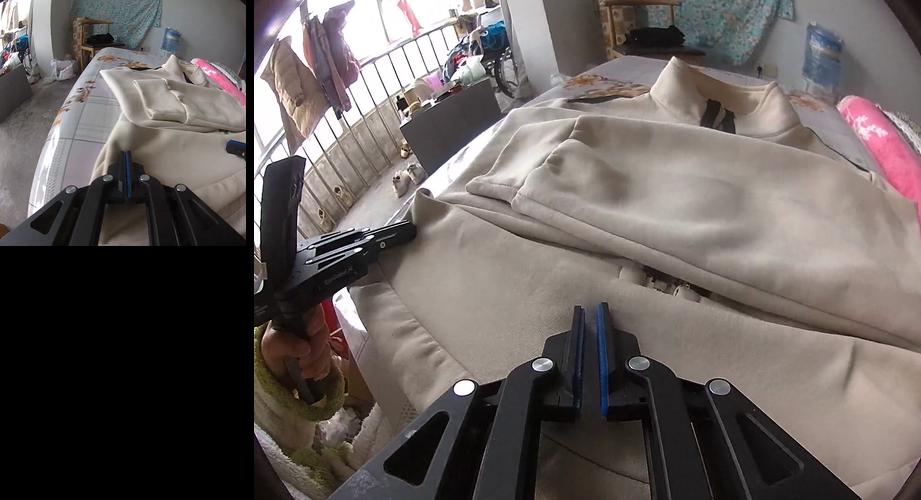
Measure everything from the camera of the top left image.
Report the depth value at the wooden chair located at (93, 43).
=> 94.9 cm.
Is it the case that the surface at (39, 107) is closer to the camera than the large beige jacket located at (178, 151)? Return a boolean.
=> False
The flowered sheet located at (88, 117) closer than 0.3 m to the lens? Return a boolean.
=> True
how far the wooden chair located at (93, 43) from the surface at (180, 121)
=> 118.1 cm.
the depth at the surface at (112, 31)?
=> 128.4 cm.
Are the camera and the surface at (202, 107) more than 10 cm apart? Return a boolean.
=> True
